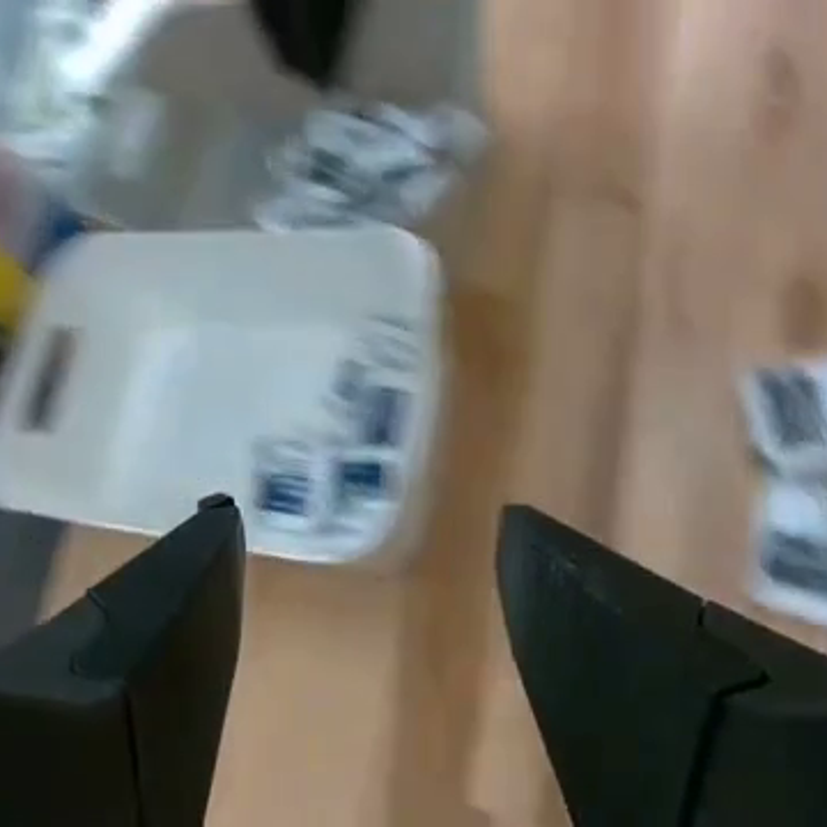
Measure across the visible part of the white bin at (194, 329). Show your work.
Physical size ≈ 20.1 cm
Edge pixels: (15, 348), (438, 408)
Apparent size = √((438 - 15)² + (408 - 348)²) = 427 px
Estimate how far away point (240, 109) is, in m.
0.464
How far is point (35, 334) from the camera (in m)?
0.360
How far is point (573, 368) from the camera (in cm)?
33.9
